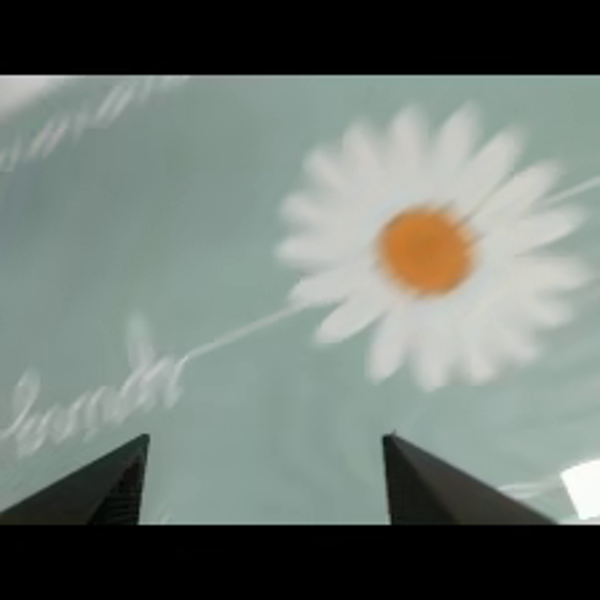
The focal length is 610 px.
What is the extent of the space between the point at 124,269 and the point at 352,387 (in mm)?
115

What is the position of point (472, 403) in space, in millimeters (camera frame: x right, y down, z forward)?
(92, 30, 266)

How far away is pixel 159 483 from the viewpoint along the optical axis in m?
0.296

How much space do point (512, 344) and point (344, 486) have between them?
9.7 cm

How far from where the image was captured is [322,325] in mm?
268

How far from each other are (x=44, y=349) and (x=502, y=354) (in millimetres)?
207

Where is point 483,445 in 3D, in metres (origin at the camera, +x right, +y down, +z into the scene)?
(0.097, 0.049, 0.268)

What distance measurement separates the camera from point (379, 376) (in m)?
0.269

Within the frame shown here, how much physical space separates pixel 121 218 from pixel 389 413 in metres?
0.147

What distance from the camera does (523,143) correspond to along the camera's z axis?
24.5 centimetres

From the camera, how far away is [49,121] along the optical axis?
0.272m

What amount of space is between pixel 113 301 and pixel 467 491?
184 mm

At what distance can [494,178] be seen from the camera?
248 mm

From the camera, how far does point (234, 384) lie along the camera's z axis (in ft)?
0.918

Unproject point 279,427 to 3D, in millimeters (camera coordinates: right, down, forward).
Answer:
(9, 43, 281)

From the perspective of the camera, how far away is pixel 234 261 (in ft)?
0.885

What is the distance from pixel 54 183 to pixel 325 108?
0.406 feet

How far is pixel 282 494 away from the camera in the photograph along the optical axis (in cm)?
28.8
